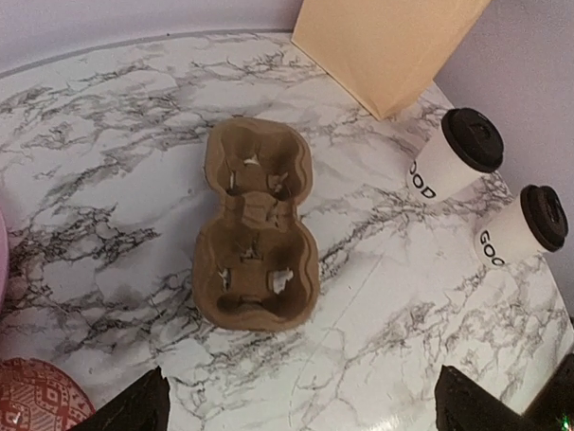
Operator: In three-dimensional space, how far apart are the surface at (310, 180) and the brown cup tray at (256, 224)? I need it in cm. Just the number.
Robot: 7.3
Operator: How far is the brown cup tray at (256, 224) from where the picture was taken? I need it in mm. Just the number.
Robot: 276
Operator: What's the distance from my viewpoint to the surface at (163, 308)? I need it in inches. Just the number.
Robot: 10.3
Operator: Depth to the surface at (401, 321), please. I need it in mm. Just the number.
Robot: 313
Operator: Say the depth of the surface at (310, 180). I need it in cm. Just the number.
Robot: 31.1
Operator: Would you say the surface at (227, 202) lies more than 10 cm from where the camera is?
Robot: Yes.
